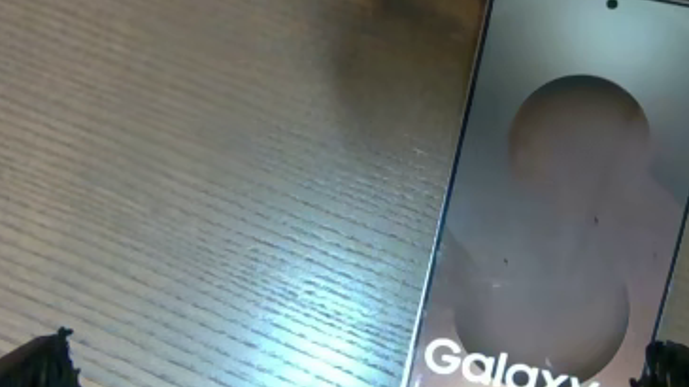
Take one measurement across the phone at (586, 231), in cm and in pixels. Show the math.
Physical size ≈ 7.5 cm
Edges: (446, 200), (676, 252)
Apparent size = √((676 - 446)² + (252 - 200)²) = 236 px
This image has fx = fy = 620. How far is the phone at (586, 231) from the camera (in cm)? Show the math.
Depth = focal length × physical size / apparent size = 620 × 7.5 / 236 = 19.7 cm
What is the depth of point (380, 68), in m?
0.209
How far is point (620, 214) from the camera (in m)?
0.196
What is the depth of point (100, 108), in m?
0.220
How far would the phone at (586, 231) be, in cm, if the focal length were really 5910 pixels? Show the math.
Depth = focal length × physical size / apparent size = 5910 × 7.5 / 236 = 187.8 cm
